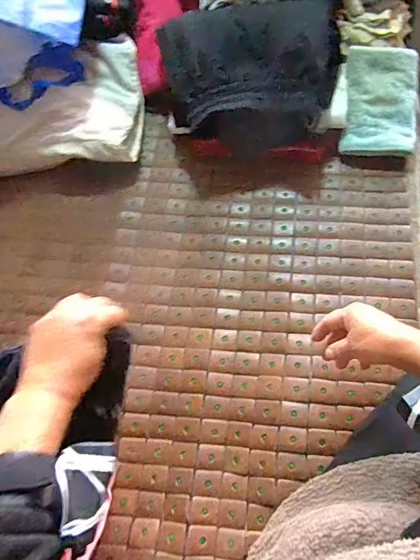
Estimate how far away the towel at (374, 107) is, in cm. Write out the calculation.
Endpoints: (379, 47), (379, 156)
Real span ≈ 18.5 cm
Span in the image = 156 - 47 = 109 px
Focal length ≈ 420 px
Depth = focal length * real span / span in the image = 420 * 18.5 / 109 = 71.3 cm
